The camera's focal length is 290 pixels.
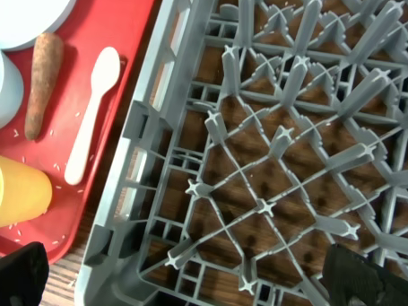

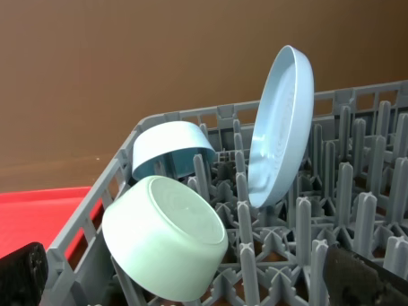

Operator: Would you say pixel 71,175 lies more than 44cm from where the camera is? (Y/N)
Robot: Y
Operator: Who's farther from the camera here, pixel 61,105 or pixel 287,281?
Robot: pixel 61,105
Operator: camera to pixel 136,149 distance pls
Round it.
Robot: approximately 38cm
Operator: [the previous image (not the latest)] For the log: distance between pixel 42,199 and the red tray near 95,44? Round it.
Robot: approximately 19cm
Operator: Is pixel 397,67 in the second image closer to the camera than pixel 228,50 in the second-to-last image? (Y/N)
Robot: N
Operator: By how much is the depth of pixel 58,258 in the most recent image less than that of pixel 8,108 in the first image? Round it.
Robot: 7cm
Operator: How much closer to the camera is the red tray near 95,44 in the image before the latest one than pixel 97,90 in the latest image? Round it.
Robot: 25cm
